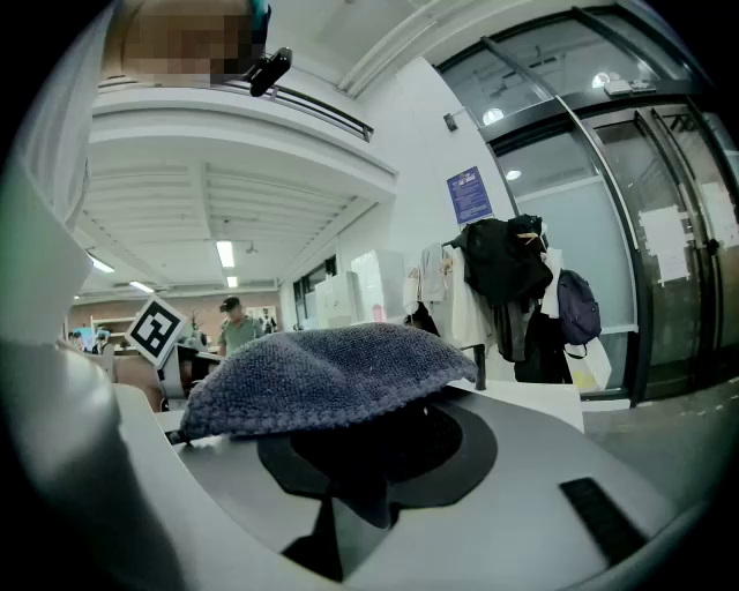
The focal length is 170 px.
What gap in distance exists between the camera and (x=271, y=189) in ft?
5.605

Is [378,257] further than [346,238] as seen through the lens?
No

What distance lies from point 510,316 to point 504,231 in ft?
1.587

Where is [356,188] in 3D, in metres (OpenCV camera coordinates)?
(-0.223, -1.105, 1.666)

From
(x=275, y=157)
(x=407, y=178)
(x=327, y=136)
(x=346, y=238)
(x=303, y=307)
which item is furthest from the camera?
(x=303, y=307)

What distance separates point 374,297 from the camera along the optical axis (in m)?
1.644

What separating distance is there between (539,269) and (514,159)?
1446mm

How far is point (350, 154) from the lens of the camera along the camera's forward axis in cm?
145.8

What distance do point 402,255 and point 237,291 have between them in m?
4.998

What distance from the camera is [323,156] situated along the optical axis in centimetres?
125.8

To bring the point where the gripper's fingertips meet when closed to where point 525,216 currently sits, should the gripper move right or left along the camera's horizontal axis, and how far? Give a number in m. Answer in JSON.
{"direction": "right", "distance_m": 0.863}

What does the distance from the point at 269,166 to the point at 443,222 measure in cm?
158.8

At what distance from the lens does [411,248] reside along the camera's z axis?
1722 mm

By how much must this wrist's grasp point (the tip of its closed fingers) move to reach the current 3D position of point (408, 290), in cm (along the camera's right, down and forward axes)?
(25.8, -8.0, 130.0)

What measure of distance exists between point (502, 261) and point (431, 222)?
0.912 metres

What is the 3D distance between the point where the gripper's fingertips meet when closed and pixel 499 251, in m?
1.000

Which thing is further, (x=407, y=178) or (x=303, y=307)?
(x=303, y=307)

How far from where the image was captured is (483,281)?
0.865 meters

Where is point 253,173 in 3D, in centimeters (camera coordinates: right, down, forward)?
(-128.4, -124.4, 136.9)

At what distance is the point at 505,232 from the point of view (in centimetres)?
83.4

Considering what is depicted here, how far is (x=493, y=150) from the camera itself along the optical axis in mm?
1282

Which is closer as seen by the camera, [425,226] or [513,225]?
[513,225]

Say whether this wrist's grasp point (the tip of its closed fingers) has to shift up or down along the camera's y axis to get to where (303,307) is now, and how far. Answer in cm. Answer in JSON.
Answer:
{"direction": "down", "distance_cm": 33.8}

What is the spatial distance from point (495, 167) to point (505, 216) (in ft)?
1.408

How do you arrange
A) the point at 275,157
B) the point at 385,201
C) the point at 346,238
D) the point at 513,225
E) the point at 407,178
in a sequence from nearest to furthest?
the point at 513,225 → the point at 275,157 → the point at 407,178 → the point at 385,201 → the point at 346,238

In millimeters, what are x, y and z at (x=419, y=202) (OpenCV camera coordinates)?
(427, -921, 1621)

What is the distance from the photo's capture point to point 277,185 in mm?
1650
